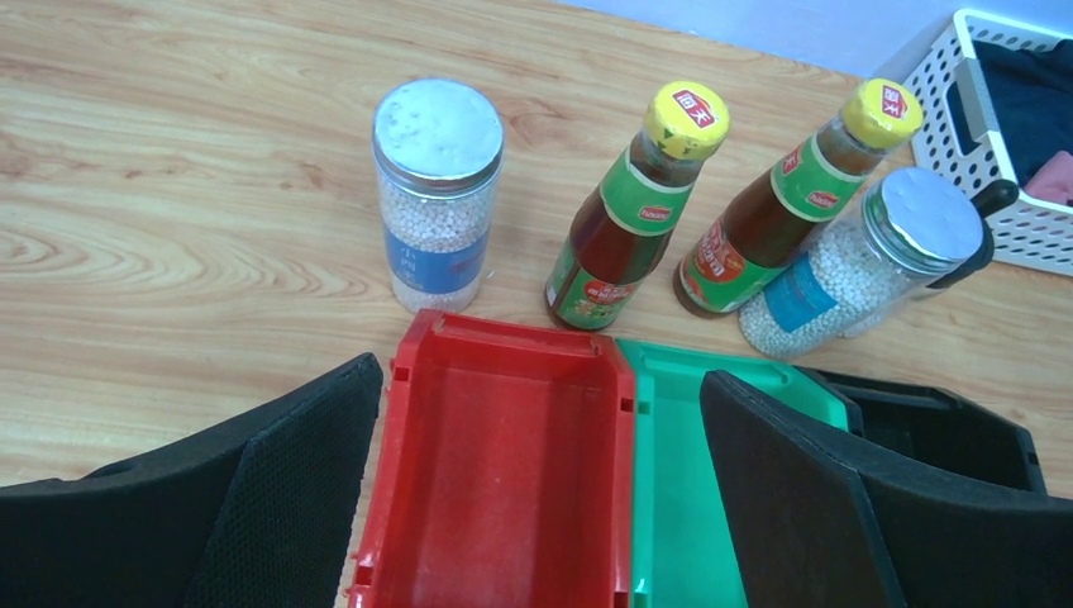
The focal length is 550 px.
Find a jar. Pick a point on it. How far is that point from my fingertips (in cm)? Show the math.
Where the fingertips would meet: pixel (543, 377), depth ≈ 14.9 cm
Jar: pixel (437, 127), depth ≈ 23.7 cm
Forward = object depth − fingertip depth = 23.7 − 14.9 = 8.8 cm
Right of the fingertips ≈ -4.7 cm
Down from the fingertips ≈ -9.8 cm
Distance = √(forward² + right² + down²) = √(8.8² + (-4.7)² + (-9.8)²) = 14.0 cm
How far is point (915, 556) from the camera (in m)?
0.065
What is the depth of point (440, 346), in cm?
31.9
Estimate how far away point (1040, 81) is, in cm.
49.3
